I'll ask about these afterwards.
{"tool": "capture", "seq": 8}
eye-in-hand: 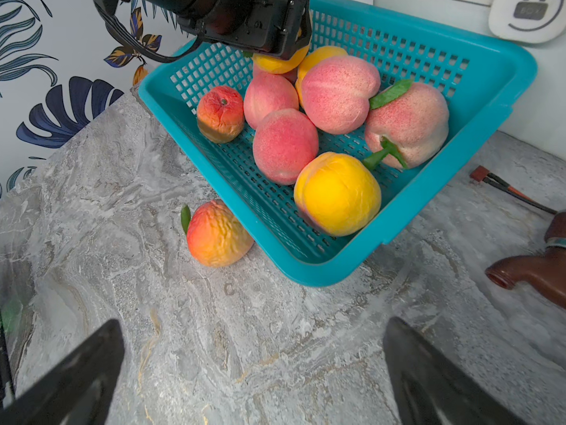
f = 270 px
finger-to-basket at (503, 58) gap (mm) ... 283
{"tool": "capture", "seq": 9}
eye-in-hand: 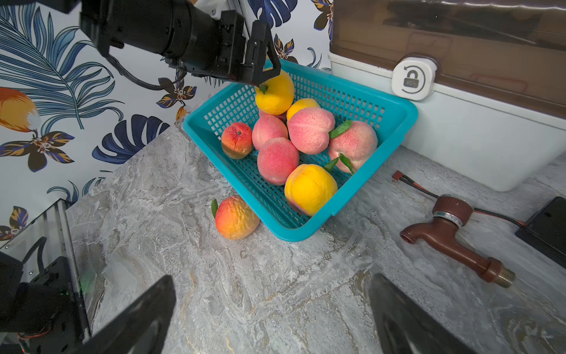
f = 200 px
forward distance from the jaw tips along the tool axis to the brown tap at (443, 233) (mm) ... 135
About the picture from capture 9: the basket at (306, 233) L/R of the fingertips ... right
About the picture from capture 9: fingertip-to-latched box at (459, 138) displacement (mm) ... 253 right, 7 up and 203 forward
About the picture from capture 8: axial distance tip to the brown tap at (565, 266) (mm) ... 94
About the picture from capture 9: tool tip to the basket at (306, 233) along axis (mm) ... 106
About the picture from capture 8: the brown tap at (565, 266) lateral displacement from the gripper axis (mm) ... 236 right
